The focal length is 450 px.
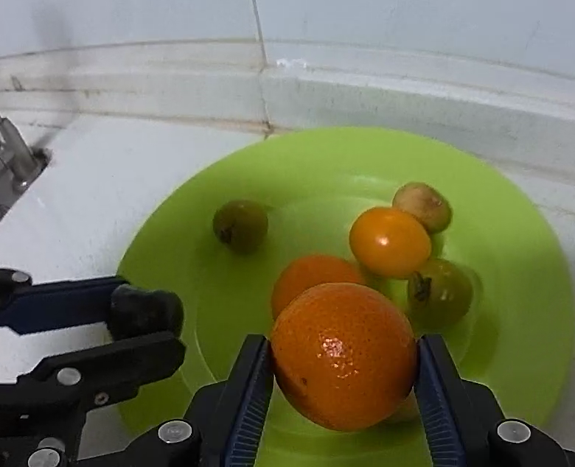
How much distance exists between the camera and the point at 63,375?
11.6 centimetres

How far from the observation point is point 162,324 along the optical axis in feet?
0.530

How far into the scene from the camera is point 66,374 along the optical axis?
0.381ft

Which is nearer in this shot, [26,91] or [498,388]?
[498,388]

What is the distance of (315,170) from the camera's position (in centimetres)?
26.1

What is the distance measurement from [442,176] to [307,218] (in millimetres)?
78

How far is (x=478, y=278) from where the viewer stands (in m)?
0.201

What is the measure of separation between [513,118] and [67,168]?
32.9 centimetres

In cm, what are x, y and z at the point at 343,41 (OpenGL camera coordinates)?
(3.3, 11.8, -26.1)

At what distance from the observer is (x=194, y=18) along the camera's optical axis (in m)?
0.290

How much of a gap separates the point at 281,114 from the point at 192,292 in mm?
144

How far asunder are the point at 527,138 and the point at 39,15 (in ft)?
1.378

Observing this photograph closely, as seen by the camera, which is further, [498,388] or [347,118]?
[347,118]

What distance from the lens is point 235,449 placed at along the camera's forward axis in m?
0.081

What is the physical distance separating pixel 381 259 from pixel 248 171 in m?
0.104

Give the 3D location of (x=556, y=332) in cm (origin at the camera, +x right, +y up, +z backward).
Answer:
(11.2, -4.3, -16.4)

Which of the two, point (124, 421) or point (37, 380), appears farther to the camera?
point (124, 421)

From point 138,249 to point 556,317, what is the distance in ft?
0.684

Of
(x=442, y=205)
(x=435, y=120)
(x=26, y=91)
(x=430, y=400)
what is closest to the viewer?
(x=430, y=400)

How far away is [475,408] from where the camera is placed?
83 millimetres

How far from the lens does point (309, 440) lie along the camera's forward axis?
0.168 m

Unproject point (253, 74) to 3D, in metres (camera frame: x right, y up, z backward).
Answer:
(-0.025, 0.107, -0.294)

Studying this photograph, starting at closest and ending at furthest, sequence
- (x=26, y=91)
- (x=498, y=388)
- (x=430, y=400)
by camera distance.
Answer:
(x=430, y=400)
(x=498, y=388)
(x=26, y=91)
